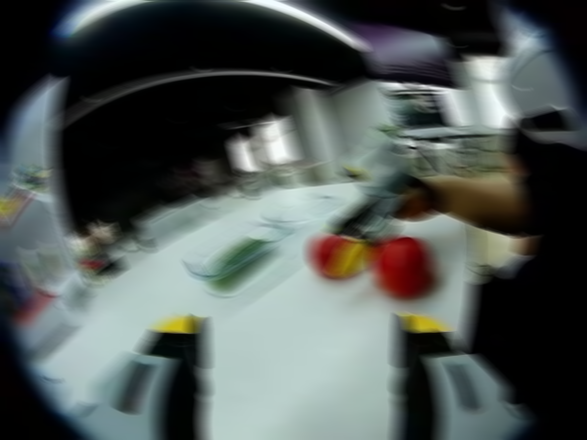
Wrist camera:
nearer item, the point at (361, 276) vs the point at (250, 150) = The point at (361, 276)
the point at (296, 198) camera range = 3 feet
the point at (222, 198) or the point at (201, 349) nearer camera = The point at (201, 349)
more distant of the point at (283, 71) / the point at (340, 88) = The point at (340, 88)
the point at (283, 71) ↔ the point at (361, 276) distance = 13 feet
